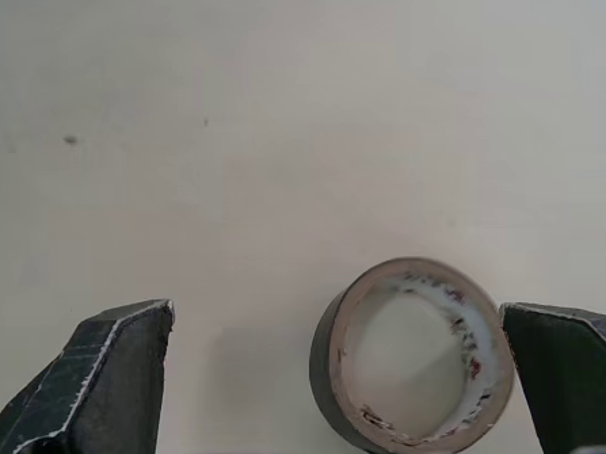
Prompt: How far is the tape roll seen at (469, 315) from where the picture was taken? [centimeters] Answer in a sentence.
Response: In this image, the depth of the tape roll seen at (469, 315) is roughly 14.4cm.

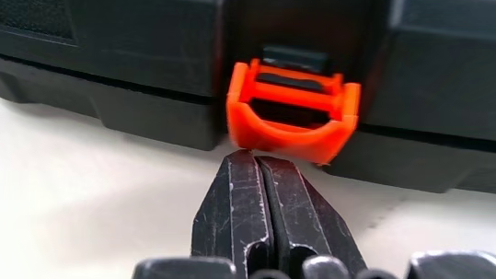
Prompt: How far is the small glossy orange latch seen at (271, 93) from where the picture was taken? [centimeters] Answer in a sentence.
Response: In this image, the depth of the small glossy orange latch seen at (271, 93) is roughly 8.2cm.

